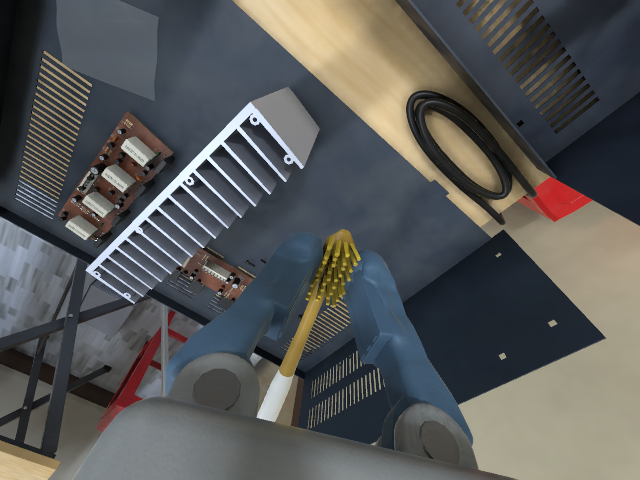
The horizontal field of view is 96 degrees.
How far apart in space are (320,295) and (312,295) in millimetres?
16

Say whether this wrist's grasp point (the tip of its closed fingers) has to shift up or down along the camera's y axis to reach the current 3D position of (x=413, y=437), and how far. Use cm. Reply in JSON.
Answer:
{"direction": "down", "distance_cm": 3.4}

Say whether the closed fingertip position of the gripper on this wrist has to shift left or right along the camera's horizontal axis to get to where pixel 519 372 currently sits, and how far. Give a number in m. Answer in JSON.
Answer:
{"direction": "right", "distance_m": 0.130}

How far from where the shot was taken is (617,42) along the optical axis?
188mm

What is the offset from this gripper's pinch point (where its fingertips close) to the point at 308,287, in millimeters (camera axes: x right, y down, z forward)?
(-19, 46, 212)

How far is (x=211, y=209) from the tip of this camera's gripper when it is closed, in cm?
9.0

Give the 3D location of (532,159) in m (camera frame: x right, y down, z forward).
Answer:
(0.166, -0.063, 0.223)

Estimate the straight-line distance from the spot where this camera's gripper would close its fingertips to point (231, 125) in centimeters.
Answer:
8.6

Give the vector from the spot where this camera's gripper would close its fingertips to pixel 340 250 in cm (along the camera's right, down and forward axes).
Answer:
(0.3, -0.5, -0.7)

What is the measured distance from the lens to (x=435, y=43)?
0.620 feet

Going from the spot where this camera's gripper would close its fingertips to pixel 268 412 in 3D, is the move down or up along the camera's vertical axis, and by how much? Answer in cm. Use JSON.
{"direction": "down", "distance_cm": 9.9}

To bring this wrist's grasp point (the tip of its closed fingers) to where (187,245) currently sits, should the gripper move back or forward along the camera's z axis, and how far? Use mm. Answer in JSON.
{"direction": "forward", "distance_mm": 68}

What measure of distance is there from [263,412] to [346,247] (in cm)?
13.9

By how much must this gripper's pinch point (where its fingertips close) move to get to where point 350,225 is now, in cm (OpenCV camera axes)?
(2.5, -2.4, 16.5)

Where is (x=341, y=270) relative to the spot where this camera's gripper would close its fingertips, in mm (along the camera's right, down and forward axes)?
(3, 2, -11)

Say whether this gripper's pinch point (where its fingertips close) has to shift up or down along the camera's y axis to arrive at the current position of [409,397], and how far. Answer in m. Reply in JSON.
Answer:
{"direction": "down", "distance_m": 0.032}

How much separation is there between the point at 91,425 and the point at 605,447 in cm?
240.6

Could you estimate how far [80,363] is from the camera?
69.26 inches

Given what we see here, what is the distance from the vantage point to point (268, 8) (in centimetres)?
20.3

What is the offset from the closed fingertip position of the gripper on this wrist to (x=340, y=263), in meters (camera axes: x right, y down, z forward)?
(0.003, -0.001, -0.012)
